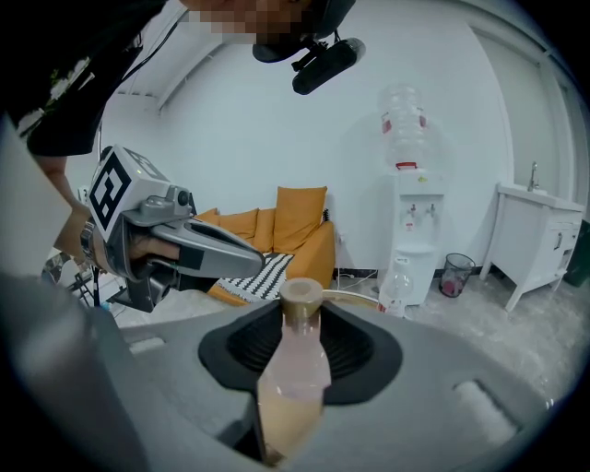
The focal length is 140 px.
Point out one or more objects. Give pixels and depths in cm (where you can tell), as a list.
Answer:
- water dispenser (410,213)
- tan cap (300,296): 9.7 cm
- clear water bottle (395,281)
- orange sofa (287,222): 100.5 cm

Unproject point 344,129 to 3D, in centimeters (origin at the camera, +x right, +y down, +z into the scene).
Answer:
(34.0, -73.2, 79.8)

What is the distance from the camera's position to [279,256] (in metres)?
0.965

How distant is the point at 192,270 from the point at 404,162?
0.893 metres

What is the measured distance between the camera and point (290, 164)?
3.410 ft

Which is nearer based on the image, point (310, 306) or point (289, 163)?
point (310, 306)

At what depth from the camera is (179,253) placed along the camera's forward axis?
9.6 centimetres

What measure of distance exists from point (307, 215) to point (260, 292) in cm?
57.7

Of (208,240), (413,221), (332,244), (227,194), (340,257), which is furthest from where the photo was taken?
(227,194)

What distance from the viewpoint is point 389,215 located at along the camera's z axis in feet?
2.274

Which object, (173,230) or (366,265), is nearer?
(173,230)

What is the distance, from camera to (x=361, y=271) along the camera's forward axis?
3.715ft

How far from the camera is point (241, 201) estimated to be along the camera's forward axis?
1362 millimetres

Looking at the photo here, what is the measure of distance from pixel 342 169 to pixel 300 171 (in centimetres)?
32.0

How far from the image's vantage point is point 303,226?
3.073 feet

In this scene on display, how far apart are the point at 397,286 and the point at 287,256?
0.774 meters

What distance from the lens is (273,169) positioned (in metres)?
1.108

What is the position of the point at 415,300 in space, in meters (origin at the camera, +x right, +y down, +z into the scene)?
(0.812, 0.447, 0.709)
